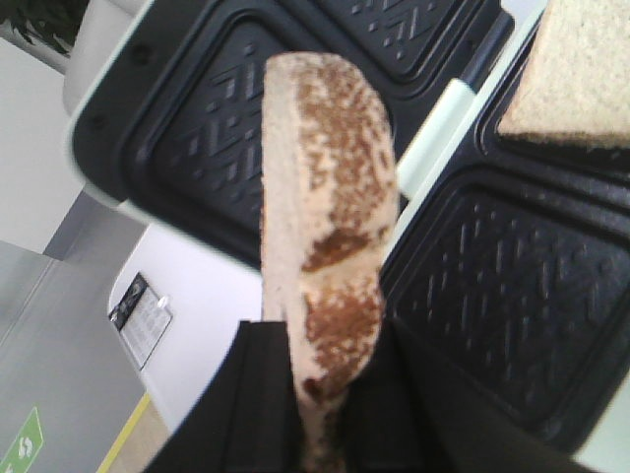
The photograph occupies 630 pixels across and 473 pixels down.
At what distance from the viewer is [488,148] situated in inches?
11.48

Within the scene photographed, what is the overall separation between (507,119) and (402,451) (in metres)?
0.25

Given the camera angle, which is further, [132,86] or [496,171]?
[496,171]

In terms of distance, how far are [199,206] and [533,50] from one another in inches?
7.93

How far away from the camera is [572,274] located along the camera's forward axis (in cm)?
23.7

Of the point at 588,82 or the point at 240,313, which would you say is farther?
the point at 240,313

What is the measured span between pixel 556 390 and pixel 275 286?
0.17 metres

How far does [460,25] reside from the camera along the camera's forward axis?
0.996ft

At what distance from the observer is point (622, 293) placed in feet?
0.71

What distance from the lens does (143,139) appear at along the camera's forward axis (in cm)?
24.0

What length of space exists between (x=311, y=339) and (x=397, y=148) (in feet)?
0.80

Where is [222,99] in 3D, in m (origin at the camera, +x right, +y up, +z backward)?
(-0.046, 0.065, -0.251)

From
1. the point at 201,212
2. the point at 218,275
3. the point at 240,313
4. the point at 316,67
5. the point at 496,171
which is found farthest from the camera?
the point at 218,275

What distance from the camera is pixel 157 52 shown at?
0.23 m

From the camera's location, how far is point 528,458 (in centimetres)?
7.0

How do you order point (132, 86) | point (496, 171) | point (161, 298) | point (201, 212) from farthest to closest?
point (161, 298), point (496, 171), point (201, 212), point (132, 86)

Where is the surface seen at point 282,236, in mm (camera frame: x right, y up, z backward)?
(-6, -2, -89)

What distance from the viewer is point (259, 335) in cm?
10.1

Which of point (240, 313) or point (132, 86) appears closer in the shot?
point (132, 86)

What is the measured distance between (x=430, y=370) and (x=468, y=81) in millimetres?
265

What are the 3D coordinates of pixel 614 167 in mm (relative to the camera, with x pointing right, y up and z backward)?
(150, 29, -243)

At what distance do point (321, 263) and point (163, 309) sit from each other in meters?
0.51

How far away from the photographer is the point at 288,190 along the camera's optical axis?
7.7 centimetres
